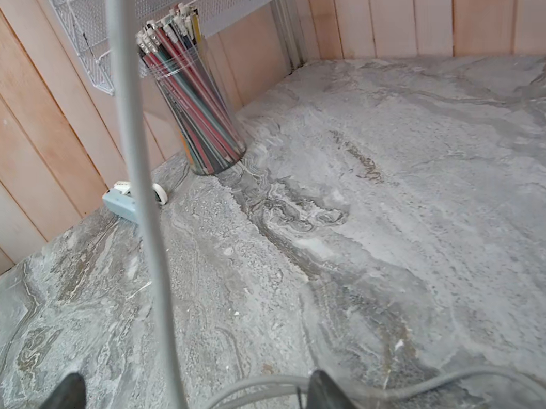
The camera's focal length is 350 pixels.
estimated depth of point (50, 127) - 497 millimetres
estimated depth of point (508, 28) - 481 millimetres
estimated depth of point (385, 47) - 604 millimetres
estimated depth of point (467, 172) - 329 millimetres
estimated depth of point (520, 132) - 349 millimetres
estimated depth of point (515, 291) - 241 millimetres
